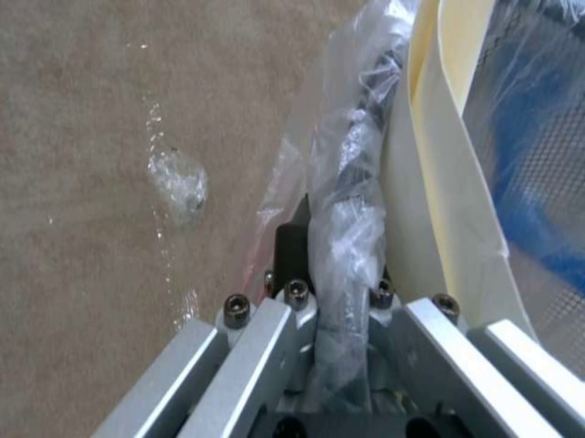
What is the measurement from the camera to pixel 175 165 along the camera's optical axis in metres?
0.492

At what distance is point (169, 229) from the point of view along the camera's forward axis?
1.624 ft

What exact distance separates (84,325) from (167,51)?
432mm

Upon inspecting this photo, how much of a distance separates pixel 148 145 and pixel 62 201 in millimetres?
148

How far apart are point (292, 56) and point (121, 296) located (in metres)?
0.585

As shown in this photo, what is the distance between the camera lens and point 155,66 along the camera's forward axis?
1.962 feet

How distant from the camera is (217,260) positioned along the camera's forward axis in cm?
51.9

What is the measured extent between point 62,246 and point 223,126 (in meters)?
0.318

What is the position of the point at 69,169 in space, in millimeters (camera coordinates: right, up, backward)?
(-350, 58, -467)

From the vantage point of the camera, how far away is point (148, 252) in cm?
47.2

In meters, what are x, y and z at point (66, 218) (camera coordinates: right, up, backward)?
(-0.337, 0.000, -0.441)

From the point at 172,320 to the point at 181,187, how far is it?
0.159 metres

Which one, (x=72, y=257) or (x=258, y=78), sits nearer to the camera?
(x=72, y=257)

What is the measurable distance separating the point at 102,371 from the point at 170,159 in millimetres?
255

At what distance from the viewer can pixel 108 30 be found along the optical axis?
58.6cm

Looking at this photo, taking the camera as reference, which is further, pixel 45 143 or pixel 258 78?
pixel 258 78

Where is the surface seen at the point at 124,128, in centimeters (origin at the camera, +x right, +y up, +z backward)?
(-29.6, 12.0, -52.6)

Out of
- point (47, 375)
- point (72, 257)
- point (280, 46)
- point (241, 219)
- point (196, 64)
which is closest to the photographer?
point (47, 375)

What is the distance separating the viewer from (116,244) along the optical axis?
0.457m

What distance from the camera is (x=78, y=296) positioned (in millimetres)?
415

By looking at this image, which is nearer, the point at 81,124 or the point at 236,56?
the point at 81,124

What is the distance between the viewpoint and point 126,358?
41.9 centimetres

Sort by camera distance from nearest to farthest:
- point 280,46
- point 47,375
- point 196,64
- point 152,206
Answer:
point 47,375 → point 152,206 → point 196,64 → point 280,46
